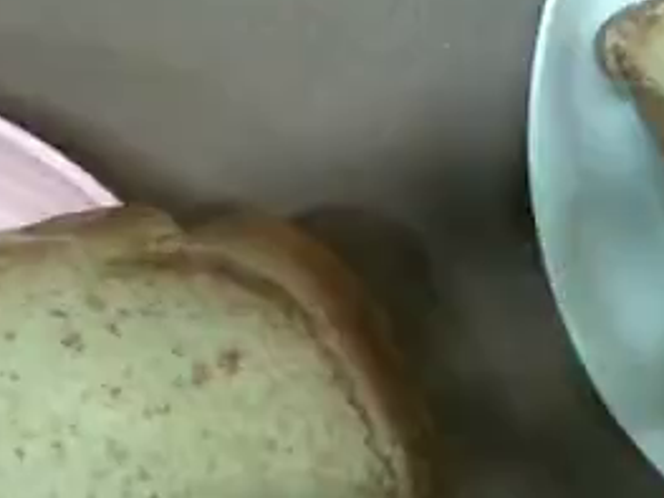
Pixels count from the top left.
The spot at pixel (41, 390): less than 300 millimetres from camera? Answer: yes
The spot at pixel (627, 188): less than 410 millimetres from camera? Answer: yes
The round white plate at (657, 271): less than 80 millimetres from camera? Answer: no
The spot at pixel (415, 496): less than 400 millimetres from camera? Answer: yes
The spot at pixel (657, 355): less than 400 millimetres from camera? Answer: yes
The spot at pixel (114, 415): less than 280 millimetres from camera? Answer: yes
